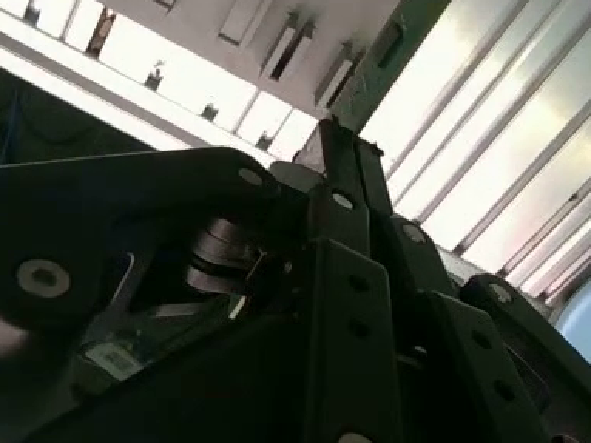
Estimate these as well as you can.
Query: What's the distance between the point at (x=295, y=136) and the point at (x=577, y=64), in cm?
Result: 17.7 centimeters or so.
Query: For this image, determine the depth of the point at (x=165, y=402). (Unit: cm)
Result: I'd estimate 7.0 centimeters.
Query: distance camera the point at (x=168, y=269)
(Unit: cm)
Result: Somewhere near 11.1 centimeters.
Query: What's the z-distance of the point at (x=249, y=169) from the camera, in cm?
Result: 11.9 centimeters or so.
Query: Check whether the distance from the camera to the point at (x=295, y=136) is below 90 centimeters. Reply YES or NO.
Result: YES
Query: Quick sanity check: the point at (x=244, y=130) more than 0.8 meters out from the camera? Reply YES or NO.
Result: NO
